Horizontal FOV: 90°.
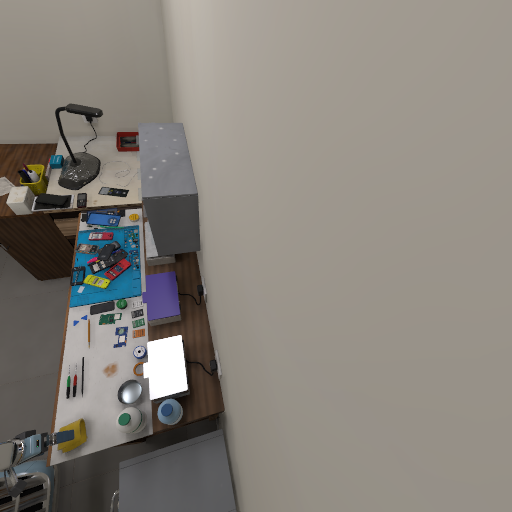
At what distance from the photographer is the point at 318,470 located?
0.602 ft

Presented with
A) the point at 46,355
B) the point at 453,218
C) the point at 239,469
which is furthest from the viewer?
the point at 46,355

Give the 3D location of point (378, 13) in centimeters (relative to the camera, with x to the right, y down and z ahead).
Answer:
(4.0, -7.9, 8.3)

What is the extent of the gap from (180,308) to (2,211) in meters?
1.241

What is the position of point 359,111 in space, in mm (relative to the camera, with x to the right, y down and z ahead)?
(40, -55, 97)

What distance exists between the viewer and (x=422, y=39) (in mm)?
71

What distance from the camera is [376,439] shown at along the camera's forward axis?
115 millimetres

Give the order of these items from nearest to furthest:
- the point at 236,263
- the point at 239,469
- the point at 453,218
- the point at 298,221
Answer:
the point at 453,218, the point at 298,221, the point at 236,263, the point at 239,469

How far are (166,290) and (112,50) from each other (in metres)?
1.464

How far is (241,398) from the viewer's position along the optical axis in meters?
0.504

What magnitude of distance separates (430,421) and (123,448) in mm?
1925

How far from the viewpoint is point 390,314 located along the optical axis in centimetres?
9.6

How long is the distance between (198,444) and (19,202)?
59.35 inches

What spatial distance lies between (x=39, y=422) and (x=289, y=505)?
1.902 meters

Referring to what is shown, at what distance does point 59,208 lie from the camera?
1407 mm

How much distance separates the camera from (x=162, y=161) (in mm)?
832

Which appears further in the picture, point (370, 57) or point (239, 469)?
point (239, 469)

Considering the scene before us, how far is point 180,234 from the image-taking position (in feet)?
2.966

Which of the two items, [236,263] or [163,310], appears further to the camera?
[163,310]

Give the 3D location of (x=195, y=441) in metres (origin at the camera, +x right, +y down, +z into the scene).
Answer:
(-0.249, 0.762, 1.044)

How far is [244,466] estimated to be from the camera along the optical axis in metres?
0.615

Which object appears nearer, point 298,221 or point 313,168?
point 313,168

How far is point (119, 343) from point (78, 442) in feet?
1.118
